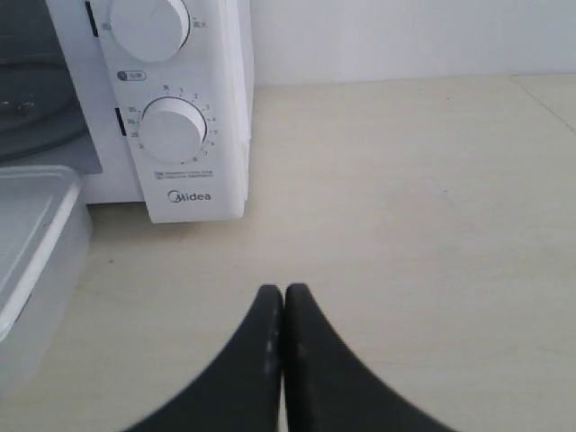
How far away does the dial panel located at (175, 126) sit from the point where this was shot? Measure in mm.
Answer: ~314mm
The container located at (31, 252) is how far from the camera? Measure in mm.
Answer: ~294mm
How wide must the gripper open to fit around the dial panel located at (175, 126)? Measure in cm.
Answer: ~4.6cm
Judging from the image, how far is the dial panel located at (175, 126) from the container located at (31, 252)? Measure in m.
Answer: ~0.125m
